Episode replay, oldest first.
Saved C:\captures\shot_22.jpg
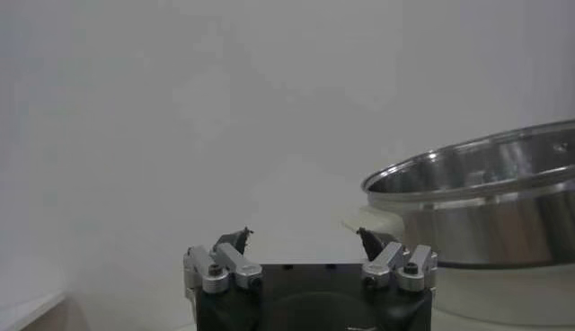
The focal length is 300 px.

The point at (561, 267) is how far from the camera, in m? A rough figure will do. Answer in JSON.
{"result_m": 0.22}
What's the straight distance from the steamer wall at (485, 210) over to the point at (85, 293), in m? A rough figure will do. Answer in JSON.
{"result_m": 0.75}
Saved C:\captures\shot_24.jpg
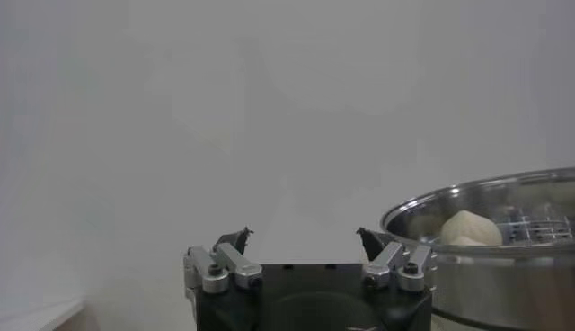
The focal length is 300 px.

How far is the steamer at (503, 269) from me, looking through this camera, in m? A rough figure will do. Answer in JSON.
{"result_m": 0.23}
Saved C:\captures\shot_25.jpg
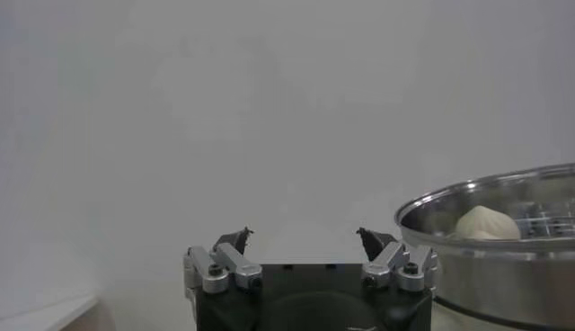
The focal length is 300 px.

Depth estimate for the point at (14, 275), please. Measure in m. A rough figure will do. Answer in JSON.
{"result_m": 0.65}
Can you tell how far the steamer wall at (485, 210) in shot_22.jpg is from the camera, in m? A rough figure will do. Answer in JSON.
{"result_m": 0.24}
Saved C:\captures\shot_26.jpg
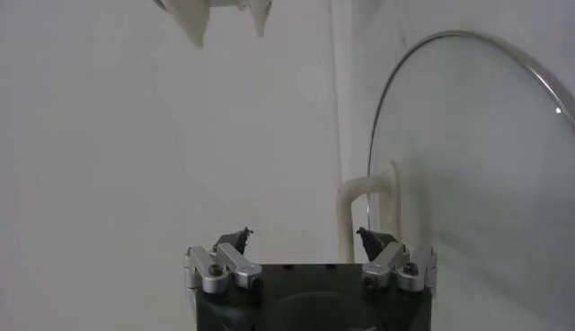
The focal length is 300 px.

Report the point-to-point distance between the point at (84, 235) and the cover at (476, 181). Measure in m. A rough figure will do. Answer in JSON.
{"result_m": 0.63}
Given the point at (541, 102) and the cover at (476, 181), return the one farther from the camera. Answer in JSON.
{"result": "cover at (476, 181)"}
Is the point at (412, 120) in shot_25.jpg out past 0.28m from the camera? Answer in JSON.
{"result": true}
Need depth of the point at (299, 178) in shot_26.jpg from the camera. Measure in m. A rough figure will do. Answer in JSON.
{"result_m": 0.57}
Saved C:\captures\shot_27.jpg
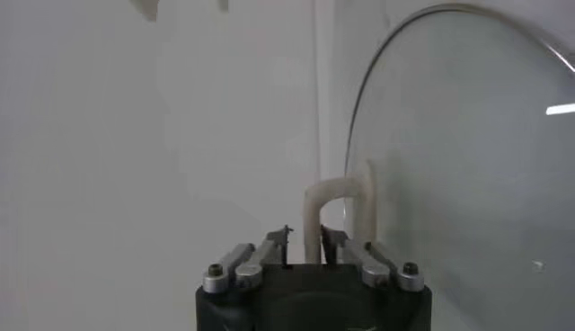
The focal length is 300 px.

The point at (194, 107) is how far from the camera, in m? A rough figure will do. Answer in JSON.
{"result_m": 0.52}
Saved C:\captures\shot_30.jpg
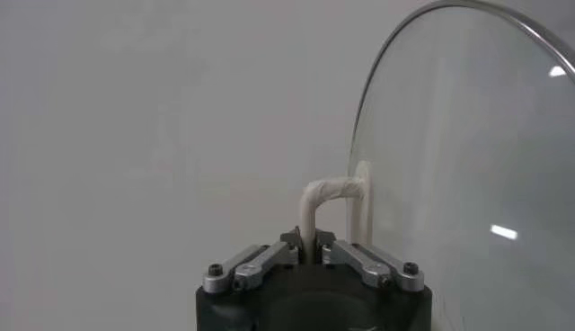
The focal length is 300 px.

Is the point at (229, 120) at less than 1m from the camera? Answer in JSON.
{"result": true}
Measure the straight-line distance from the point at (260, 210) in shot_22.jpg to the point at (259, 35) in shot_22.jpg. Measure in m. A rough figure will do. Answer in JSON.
{"result_m": 0.38}
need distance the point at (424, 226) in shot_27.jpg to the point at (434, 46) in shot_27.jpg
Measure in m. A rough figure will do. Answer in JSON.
{"result_m": 0.10}
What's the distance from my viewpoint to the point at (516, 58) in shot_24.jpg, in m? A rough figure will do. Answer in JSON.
{"result_m": 0.64}
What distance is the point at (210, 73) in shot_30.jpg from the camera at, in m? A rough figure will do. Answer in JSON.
{"result_m": 0.51}
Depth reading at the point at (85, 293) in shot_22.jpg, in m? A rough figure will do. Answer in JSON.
{"result_m": 0.63}
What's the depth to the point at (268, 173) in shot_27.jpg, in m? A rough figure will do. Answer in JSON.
{"result_m": 0.54}
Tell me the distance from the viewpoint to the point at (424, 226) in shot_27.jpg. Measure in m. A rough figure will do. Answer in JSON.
{"result_m": 0.18}
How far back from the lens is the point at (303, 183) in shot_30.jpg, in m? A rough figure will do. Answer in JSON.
{"result_m": 0.53}
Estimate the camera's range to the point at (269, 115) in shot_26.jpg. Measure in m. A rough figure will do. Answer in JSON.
{"result_m": 0.56}
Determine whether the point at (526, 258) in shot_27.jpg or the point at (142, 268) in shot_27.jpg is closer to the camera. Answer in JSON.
{"result": "point at (526, 258) in shot_27.jpg"}
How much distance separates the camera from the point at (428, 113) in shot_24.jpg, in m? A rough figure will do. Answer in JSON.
{"result_m": 0.64}
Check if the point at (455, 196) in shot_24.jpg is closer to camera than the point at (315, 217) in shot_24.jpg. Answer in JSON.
{"result": true}
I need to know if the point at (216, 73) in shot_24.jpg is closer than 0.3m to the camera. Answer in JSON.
{"result": false}
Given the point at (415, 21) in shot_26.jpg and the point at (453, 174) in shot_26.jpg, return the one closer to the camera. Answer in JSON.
{"result": "point at (453, 174) in shot_26.jpg"}
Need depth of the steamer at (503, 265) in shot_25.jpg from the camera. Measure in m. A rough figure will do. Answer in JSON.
{"result_m": 0.23}
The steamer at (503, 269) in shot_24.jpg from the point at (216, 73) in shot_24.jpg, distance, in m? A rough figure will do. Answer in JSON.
{"result_m": 0.58}
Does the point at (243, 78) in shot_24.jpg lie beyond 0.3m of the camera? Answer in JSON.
{"result": true}
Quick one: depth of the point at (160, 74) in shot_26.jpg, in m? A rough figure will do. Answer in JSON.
{"result_m": 0.55}
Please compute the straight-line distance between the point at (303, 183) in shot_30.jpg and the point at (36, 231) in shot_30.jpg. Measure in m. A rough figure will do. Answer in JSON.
{"result_m": 0.53}
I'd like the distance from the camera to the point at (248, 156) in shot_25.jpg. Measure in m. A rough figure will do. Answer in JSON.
{"result_m": 0.64}
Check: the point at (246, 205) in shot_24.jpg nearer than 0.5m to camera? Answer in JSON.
{"result": false}
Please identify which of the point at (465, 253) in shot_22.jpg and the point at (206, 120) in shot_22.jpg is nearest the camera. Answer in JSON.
{"result": "point at (465, 253) in shot_22.jpg"}
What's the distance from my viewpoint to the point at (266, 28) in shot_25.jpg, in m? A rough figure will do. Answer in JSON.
{"result_m": 0.62}
